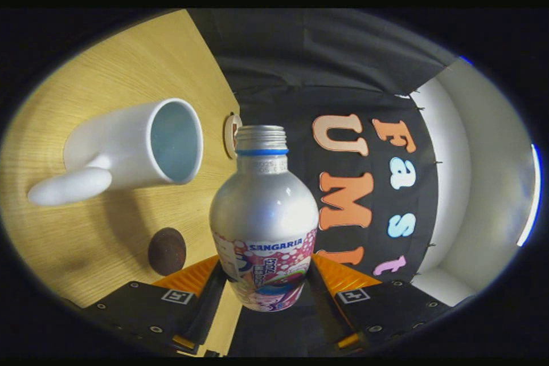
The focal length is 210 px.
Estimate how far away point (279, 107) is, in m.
1.035
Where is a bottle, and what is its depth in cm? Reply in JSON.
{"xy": [265, 215], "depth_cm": 8.6}
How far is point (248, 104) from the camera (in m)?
1.025
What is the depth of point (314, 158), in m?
0.966
